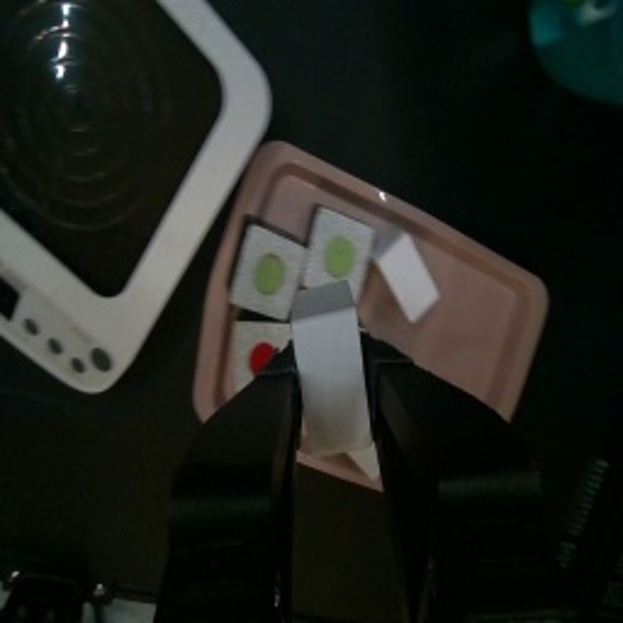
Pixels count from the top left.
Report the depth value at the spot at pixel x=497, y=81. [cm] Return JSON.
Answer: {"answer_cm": 25.4}
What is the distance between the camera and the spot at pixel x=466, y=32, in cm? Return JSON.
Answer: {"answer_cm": 24.6}
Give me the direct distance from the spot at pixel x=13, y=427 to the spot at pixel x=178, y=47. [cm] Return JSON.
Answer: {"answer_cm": 23.5}
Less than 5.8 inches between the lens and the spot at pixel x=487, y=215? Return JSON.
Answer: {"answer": false}
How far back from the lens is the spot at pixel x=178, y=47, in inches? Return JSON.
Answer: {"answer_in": 8.3}
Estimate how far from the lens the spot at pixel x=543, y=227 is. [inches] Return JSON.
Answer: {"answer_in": 11.0}
